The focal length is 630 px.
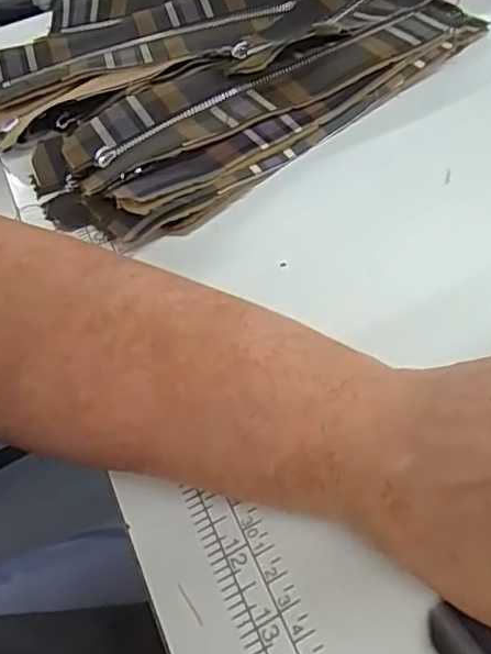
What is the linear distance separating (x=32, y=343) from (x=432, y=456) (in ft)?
0.47

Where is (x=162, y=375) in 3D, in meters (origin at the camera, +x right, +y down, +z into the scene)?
(-0.030, 0.016, 0.229)

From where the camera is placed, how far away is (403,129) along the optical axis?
1.211ft

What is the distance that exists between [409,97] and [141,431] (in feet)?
0.90

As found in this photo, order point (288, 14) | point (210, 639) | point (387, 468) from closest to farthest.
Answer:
point (387, 468) → point (210, 639) → point (288, 14)

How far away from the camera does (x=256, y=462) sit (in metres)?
0.22

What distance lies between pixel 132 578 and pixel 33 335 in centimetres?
23.6

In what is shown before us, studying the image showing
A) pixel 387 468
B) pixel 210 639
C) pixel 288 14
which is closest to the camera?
pixel 387 468

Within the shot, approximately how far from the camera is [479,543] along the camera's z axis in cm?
19.2

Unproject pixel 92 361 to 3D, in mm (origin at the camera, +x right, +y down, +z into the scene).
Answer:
(-55, 11, 233)

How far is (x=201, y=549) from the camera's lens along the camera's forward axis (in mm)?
244

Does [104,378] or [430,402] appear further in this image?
[104,378]

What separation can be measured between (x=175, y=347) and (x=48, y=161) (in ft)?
0.66

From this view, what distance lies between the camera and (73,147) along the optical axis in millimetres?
368

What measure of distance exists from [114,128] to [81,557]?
0.906 feet

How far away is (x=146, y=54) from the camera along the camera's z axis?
42.5 cm

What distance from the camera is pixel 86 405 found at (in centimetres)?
23.5

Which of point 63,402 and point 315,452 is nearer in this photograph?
point 315,452

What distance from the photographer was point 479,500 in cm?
18.9

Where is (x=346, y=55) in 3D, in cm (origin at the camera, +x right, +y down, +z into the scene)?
(6.3, -17.0, 37.2)

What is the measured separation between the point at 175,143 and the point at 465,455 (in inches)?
9.00

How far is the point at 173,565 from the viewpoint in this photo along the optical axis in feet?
0.79
